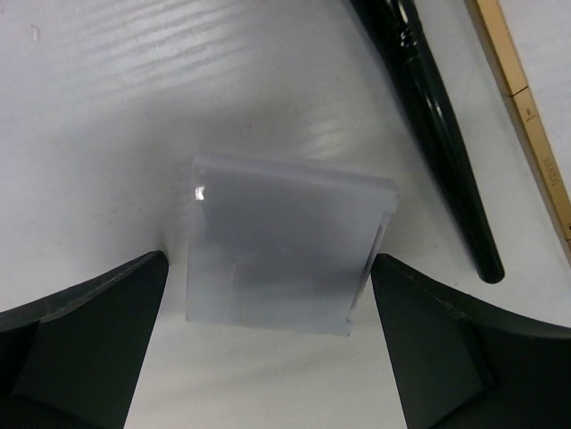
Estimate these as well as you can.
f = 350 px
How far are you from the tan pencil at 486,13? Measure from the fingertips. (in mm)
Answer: 113 mm
